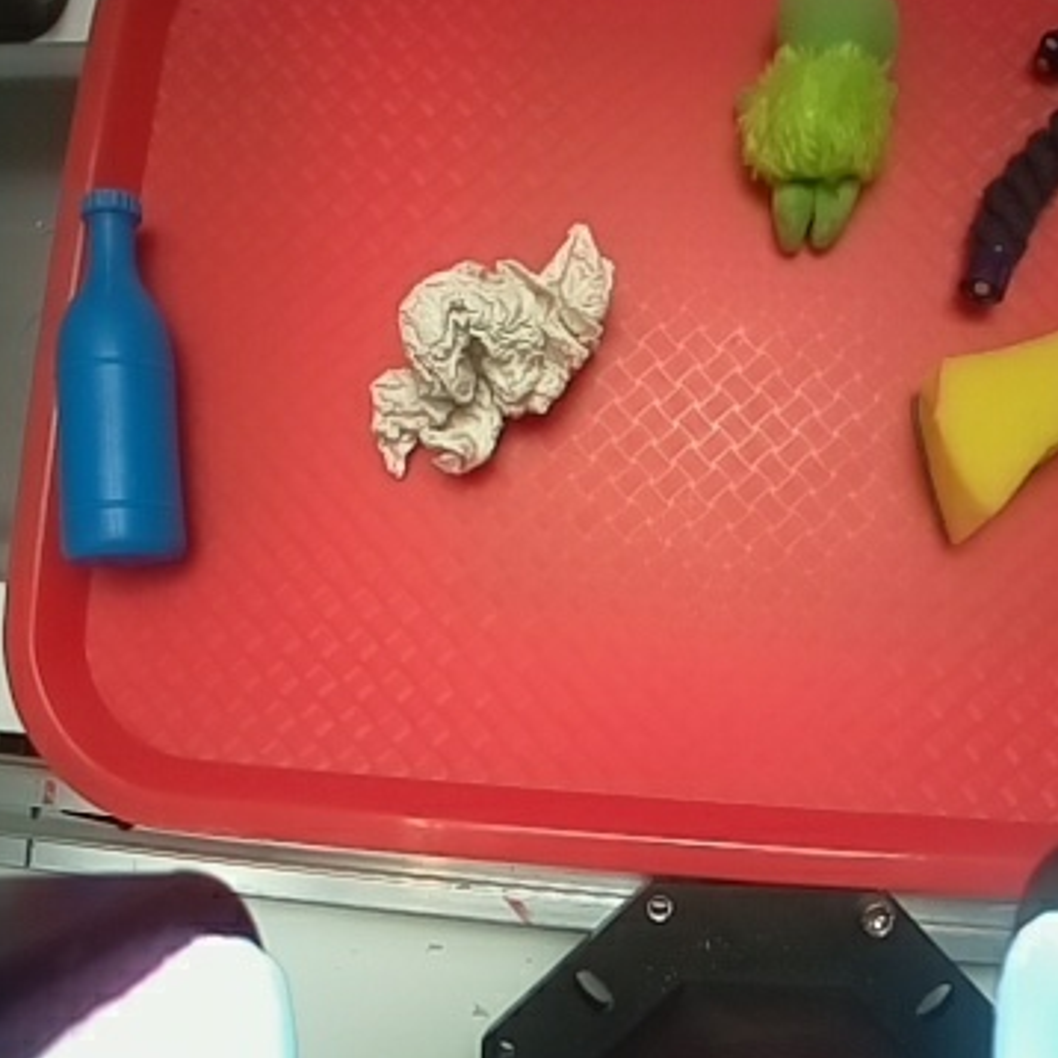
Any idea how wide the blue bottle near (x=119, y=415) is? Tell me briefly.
Maybe 3.2 cm.

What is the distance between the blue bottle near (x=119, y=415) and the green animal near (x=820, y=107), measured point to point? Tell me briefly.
It's about 21.7 cm.

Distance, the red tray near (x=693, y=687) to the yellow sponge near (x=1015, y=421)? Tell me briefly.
Around 11.6 cm, point to point.

